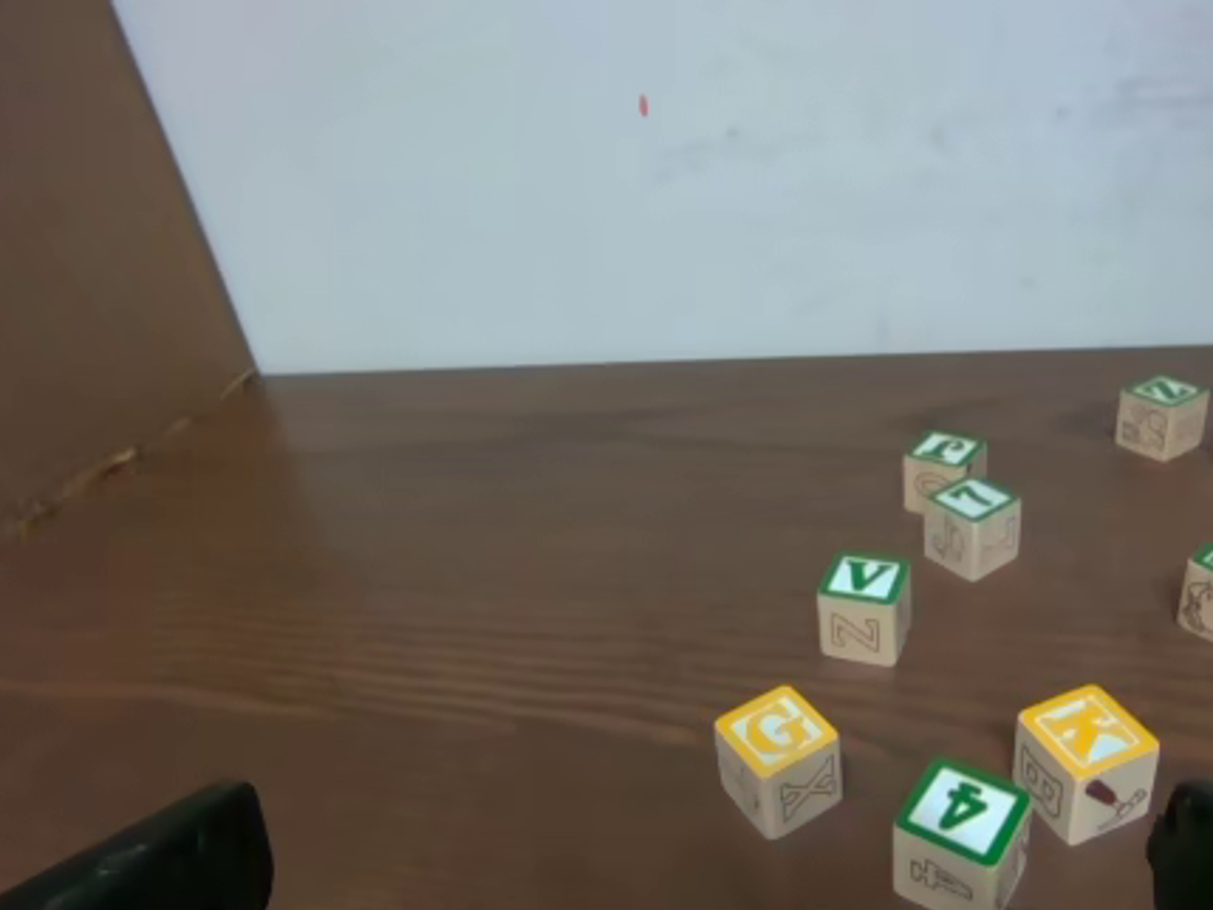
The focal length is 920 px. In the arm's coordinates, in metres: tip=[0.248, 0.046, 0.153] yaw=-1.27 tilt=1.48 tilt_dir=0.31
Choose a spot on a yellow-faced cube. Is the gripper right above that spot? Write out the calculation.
Yellow-faced cube: at (773, 736)
Where the gripper would land: below the image
Offset right in the image ~ 0.009 m
Offset up in the image ~ 0.147 m
Image right, in the arm's axes = (cos(yaw), sin(yaw)) = (cos(-1.27), sin(-1.27)) = (0.296, -0.955)
Image up, in the arm's axes = (-sin(yaw), cos(yaw)) = (0.955, 0.296)
Move = offset right * image right + offset up * image up = 0.009 * (0.296, -0.955) + 0.147 * (0.955, 0.296) = (0.143, 0.035) m
New position = tip + move = (0.248, 0.046) + (0.143, 0.035) = (0.391, 0.081) m
Length of the move = sqrt(0.143**2 + 0.035**2) = 0.147 m
Lined up (within 0.02 m)? 0.147 >= 0.02, so no
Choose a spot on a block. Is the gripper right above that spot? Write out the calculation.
Block: at (962, 820)
Where the gripper would land: below the image
Offset right in the image ~ 0.059 m
Offset up in the image ~ 0.108 m
Image right, in the arm's axes = (cos(yaw), sin(yaw)) = (cos(-1.27), sin(-1.27)) = (0.296, -0.955)
Image up, in the arm's axes = (-sin(yaw), cos(yaw)) = (0.955, 0.296)
Move = offset right * image right + offset up * image up = 0.059 * (0.296, -0.955) + 0.108 * (0.955, 0.296) = (0.121, -0.024) m
New position = tip + move = (0.248, 0.046) + (0.121, -0.024) = (0.369, 0.022) m
Length of the move = sqrt(0.121**2 + (-0.024)**2) = 0.123 m
Lined up (within 0.02 m)? 0.123 >= 0.02, so no
